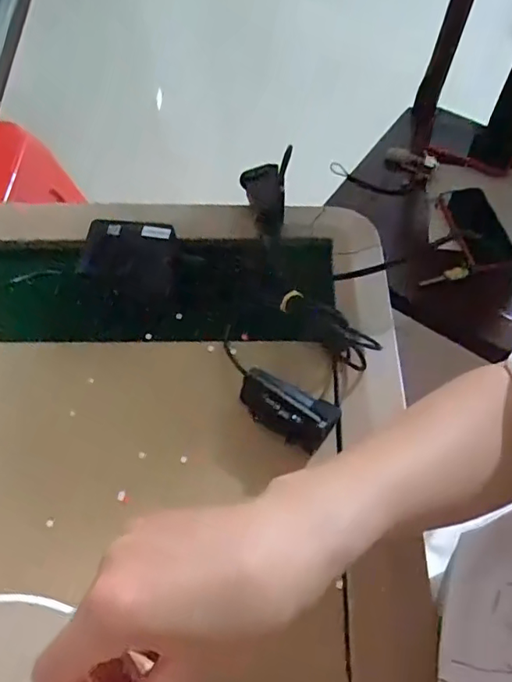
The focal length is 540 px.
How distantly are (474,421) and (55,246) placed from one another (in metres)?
0.372

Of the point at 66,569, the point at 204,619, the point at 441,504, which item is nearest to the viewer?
the point at 204,619

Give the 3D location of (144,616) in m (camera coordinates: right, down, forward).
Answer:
(-0.041, 0.101, 0.199)

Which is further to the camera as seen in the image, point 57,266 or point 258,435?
point 57,266

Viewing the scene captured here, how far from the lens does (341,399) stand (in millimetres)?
426

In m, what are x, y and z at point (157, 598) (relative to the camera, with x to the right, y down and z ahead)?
(-0.037, 0.095, 0.201)

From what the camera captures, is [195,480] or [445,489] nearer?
[445,489]

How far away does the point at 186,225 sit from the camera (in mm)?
538

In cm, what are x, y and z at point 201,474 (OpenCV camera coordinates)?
(-4.2, 10.2, 41.7)

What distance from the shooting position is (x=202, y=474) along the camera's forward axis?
0.417 meters

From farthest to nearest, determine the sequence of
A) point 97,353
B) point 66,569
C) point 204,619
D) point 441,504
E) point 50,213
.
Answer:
point 50,213 → point 97,353 → point 66,569 → point 441,504 → point 204,619

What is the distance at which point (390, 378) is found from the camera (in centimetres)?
49.2

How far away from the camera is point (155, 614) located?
19.9 cm

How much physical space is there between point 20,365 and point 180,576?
31.8 centimetres

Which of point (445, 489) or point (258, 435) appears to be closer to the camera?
point (445, 489)

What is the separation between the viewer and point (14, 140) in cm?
86.9

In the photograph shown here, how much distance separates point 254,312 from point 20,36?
2.570 metres

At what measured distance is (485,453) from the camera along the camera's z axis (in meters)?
0.296

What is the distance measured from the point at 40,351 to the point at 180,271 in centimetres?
13.9

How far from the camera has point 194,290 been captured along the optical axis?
0.476 meters

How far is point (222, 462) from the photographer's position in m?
0.418

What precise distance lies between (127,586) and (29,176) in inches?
33.61

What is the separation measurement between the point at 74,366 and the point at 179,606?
301mm
